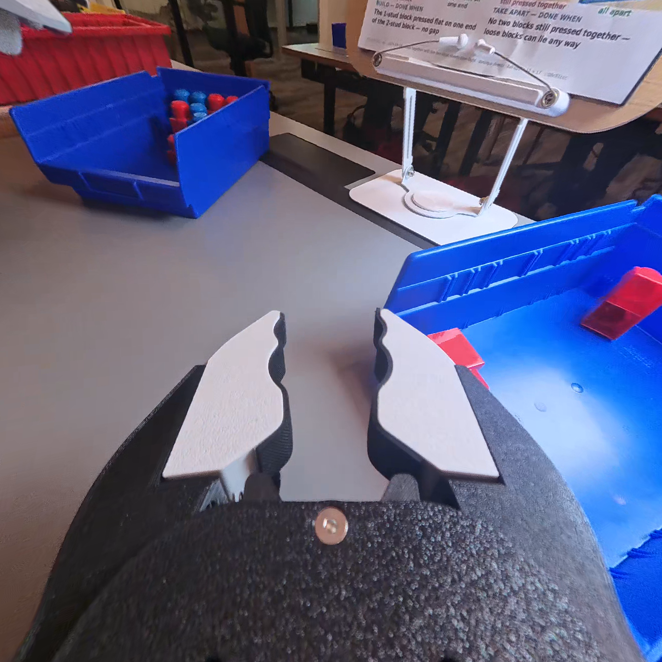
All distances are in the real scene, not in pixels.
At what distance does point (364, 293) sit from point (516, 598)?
10.97 inches

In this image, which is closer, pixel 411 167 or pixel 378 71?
pixel 378 71

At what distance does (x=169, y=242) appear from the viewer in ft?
1.140

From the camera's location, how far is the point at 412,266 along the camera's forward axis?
18.8cm

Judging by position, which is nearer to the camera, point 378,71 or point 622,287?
point 622,287

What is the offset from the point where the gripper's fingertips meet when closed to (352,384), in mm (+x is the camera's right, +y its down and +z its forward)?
(19, 55, 94)

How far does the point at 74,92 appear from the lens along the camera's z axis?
0.374 meters

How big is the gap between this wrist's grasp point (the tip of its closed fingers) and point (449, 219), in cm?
35.2

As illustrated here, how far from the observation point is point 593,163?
69.69 inches

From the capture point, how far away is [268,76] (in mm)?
3966

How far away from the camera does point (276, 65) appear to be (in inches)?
173.10

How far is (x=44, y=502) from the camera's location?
0.175 meters

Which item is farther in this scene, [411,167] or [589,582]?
[411,167]

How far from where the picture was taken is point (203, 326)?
0.879 ft

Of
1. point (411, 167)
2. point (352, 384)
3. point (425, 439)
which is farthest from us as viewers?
point (411, 167)

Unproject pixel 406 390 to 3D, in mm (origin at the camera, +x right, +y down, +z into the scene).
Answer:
(22, 18, 83)

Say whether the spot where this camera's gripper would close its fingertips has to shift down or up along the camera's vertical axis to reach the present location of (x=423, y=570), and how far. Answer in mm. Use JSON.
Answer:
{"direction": "down", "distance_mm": 46}

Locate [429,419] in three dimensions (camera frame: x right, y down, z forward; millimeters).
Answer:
(26, 24, 74)

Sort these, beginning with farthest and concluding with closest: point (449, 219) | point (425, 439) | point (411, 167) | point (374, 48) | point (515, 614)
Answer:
point (411, 167) > point (449, 219) > point (374, 48) > point (425, 439) > point (515, 614)

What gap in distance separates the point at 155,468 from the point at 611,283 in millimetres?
431

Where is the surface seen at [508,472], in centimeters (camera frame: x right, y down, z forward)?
(3.9, 3.1, 6.2)

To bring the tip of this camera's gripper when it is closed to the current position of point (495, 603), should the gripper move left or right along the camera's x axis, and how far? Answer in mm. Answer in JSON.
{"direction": "right", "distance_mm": 25}

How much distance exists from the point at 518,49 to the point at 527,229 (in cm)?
18.4

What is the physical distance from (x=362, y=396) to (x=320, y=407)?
3.7 centimetres

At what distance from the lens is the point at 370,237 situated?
1.235 feet

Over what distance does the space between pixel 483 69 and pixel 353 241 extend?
0.679ft

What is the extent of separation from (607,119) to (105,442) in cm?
48.0
